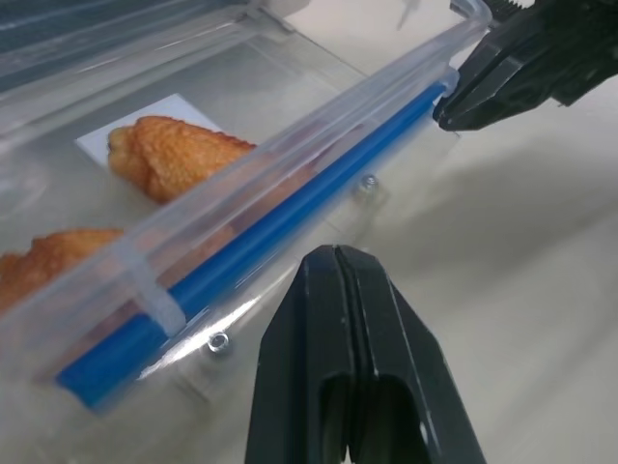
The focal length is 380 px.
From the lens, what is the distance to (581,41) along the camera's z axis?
13.1cm

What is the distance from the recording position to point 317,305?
6.7cm

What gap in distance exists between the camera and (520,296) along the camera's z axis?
0.564 feet

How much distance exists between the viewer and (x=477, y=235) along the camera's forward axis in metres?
0.188

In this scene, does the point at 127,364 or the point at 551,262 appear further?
the point at 551,262

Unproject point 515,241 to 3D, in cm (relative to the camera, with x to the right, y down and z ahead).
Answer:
(10.3, 0.4, 18.9)

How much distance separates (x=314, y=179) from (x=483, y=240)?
11.2 centimetres

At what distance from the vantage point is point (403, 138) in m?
0.140

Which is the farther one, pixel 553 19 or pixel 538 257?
pixel 538 257

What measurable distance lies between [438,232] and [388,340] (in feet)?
0.440

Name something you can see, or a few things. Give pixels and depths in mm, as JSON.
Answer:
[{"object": "blue clip strip", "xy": [271, 241], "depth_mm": 101}]

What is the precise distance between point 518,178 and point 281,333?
0.650ft

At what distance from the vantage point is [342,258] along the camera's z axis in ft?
0.270

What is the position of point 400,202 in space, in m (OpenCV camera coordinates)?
(0.046, -0.016, 0.192)

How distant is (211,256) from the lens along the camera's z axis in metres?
0.095

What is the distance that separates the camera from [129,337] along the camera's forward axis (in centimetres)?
7.9

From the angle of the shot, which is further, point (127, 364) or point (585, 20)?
point (585, 20)

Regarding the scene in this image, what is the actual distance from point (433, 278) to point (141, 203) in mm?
128
